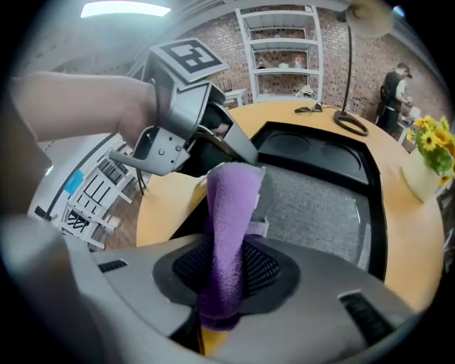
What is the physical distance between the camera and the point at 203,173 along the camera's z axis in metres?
0.168

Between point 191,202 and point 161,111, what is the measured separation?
0.136 m

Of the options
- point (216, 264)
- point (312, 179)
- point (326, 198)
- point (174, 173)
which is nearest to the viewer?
point (216, 264)

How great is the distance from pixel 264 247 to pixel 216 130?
0.128m

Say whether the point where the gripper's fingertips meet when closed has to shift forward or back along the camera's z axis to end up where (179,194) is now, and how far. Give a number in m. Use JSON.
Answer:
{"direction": "forward", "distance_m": 0.084}

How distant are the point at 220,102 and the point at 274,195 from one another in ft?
0.450

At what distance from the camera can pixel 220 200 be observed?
9.7 centimetres

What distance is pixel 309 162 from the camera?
14.5 cm

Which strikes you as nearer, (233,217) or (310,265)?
(310,265)

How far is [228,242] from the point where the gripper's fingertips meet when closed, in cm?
1.8

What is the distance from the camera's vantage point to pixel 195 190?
0.612 ft

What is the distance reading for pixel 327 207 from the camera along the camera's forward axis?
0.108 m

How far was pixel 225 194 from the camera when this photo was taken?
9.7cm

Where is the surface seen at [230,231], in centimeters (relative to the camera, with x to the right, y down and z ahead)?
(0.2, 4.7, 9.1)

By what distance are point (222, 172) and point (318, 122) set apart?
1.337 feet

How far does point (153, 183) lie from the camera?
23.9 cm

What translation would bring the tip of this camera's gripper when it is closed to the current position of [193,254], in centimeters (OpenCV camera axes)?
(-1.9, 0.1, -4.0)

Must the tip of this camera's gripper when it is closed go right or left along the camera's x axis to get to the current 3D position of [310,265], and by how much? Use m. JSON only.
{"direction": "right", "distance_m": 0.053}

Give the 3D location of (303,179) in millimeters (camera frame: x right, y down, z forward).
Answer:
(116, -2, 145)

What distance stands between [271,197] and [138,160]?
161mm

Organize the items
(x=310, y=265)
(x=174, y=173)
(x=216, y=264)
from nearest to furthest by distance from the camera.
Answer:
1. (x=310, y=265)
2. (x=216, y=264)
3. (x=174, y=173)

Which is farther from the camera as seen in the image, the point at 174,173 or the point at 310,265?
the point at 174,173

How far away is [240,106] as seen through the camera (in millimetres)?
557

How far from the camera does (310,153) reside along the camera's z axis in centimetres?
15.8

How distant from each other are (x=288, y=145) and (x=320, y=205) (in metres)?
0.123

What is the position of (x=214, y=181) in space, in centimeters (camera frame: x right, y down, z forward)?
(-1.4, 0.1, 10.6)

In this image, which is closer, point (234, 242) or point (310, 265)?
point (310, 265)
